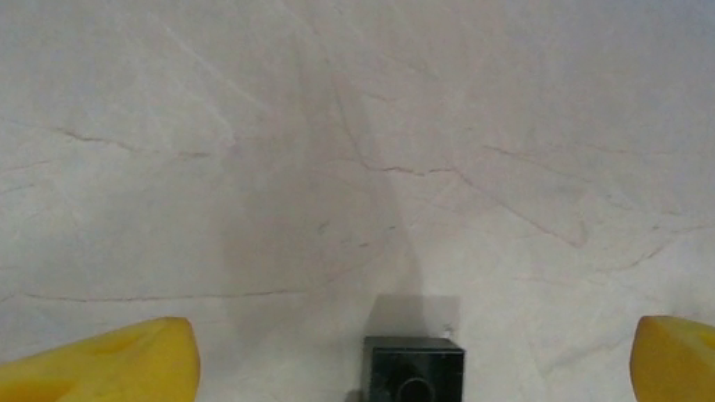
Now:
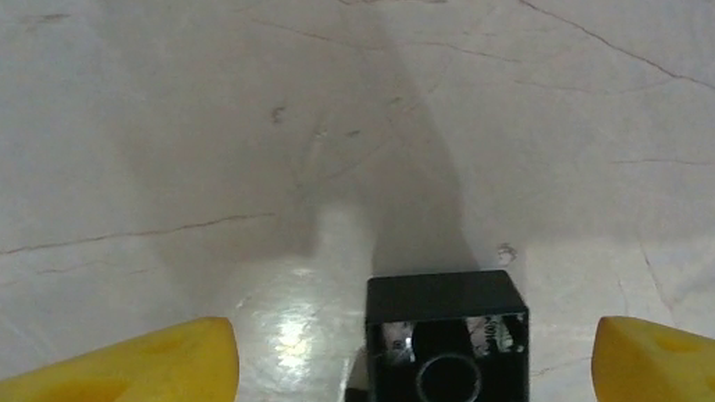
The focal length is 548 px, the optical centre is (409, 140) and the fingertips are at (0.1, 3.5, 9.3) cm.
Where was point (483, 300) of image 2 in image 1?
[437, 345]
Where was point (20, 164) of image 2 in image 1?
[153, 241]
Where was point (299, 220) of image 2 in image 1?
[323, 297]
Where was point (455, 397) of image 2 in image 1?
out of view
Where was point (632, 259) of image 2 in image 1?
[521, 342]
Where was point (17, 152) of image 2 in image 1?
[154, 233]
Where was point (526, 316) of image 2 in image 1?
[462, 357]
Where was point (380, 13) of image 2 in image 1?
[388, 177]
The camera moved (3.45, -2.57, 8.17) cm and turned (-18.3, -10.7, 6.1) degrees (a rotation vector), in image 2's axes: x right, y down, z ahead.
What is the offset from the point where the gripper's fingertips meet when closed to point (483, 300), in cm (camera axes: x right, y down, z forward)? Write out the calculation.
Same point in image 1: (437, 345)
Lens distortion: small
Corrected for the turn = (437, 345) rotated by (18.3, 10.7, -6.1) degrees = (549, 155)
Shift in y = 155 − 300 = -145 px
Pixels from centre = 155 − 140 = 15 px
Depth = (focal length × move down − pixels from centre × move ahead) ÷ shift = (548 × (-2.57) − 15 × 8.17) ÷ (-145) = (-1408.36 − 122.55) ÷ (-145) = -1530.91 ÷ (-145) = 10.6 cm
Right of the camera = (x − centre x) × depth ÷ focal length = (483 − 409) × 10.6 ÷ 548 = 1.4 cm
Down from the camera = (y − centre y) × depth ÷ focal length = (300 − 140) × 10.6 ÷ 548 = 3.1 cm
Offset = (right, down, depth) − fingertips = (1.4, 3.1, 10.6) − (0.1, 3.5, 9.3) = (1.3, -0.4, 1.3) cm
Between the fingers? maybe
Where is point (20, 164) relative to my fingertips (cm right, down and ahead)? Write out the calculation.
Same point in image 1: (153, 241)
Lens distortion: small
Corrected for the turn = (153, 241) rotated by (18.3, 10.7, -6.1) degrees = (274, 83)
Shift in x = 274 − 20 = 254 px
Pixels from centre = 274 − 409 = -135 px
Depth = (focal length × move right − pixels from centre × move ahead) ÷ shift = (548 × 3.45 − (-135) × 8.17) ÷ 254 = (1890.6 − (-1102.95)) ÷ 254 = 2993.55 ÷ 254 = 11.8 cm
Right of the camera = (x − centre x) × depth ÷ focal length = (20 − 409) × 11.8 ÷ 548 = -8.4 cm
Down from the camera = (y − centre y) × depth ÷ focal length = (164 − 140) × 11.8 ÷ 548 = 0.5 cm
Offset = (right, down, depth) − fingertips = (-8.4, 0.5, 11.8) − (0.1, 3.5, 9.3) = (-8.5, -3.0, 2.5) cm
Between the fingers? no
